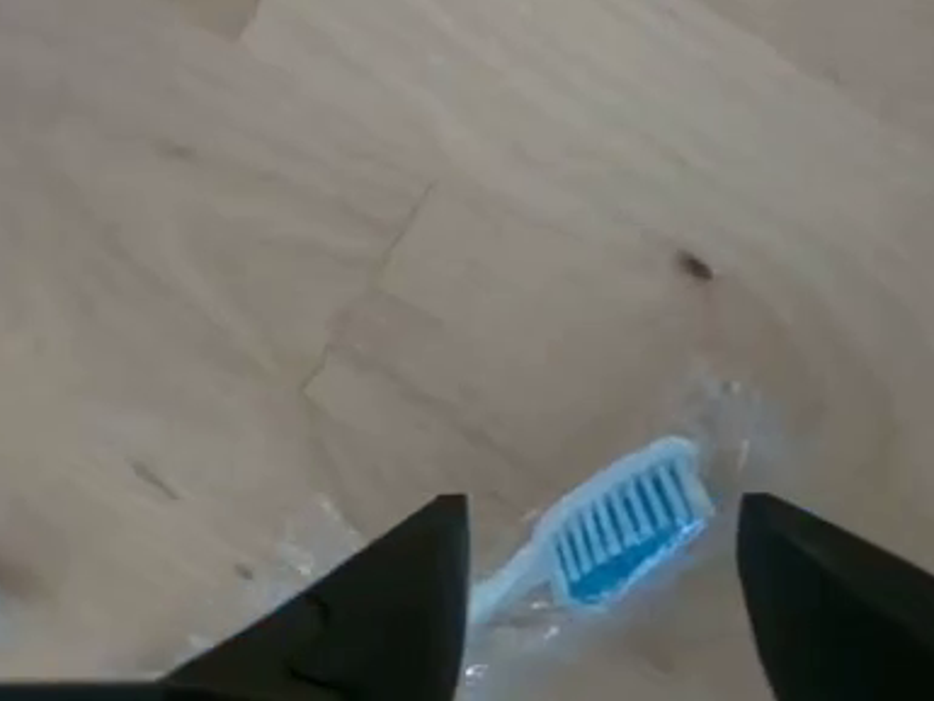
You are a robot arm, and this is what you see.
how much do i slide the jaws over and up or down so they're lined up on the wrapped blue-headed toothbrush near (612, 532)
0.3 cm right / 1.0 cm down
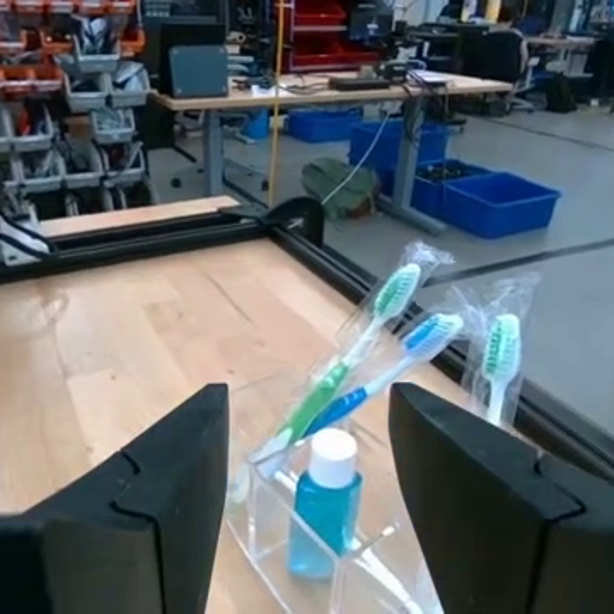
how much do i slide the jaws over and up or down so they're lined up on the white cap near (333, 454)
2.7 cm right / 10.4 cm down
